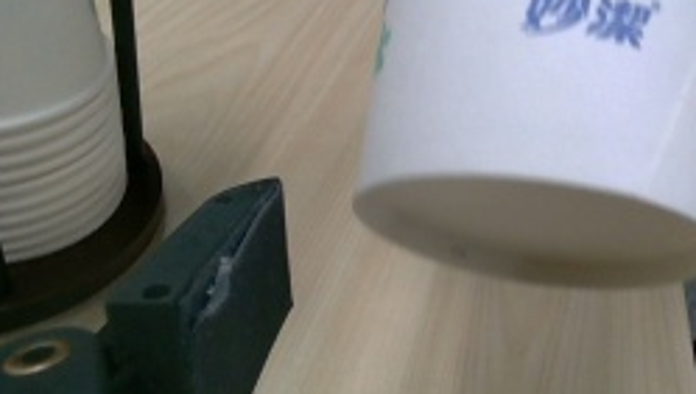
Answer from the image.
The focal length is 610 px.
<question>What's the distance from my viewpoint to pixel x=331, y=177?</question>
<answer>Its depth is about 27.1 cm.</answer>
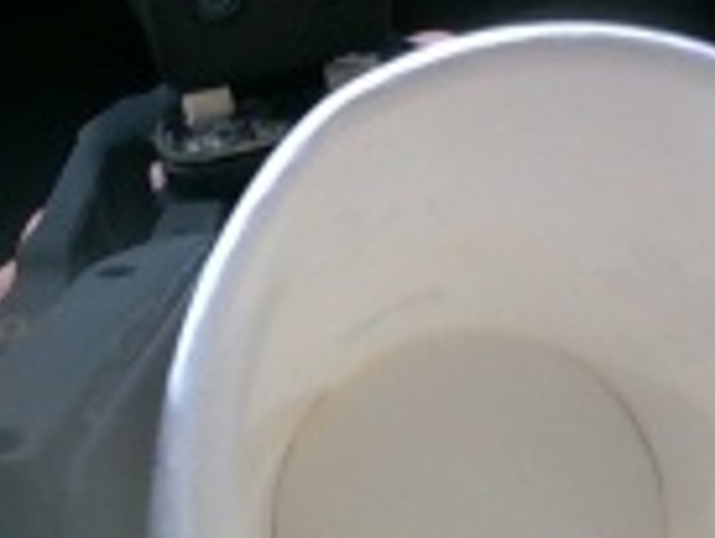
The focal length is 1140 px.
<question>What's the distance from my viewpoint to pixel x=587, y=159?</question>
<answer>Its depth is about 9.5 cm.</answer>
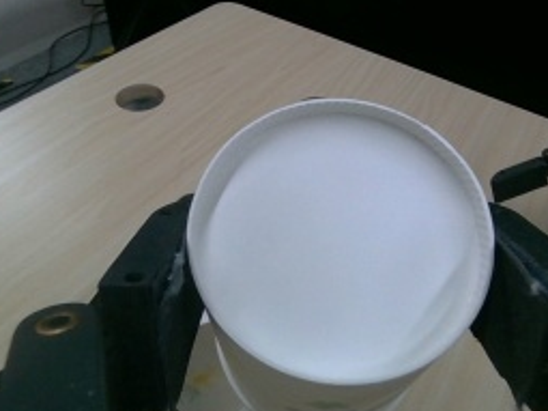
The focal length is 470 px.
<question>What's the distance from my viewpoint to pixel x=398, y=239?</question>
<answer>Its depth is about 8.4 cm.</answer>
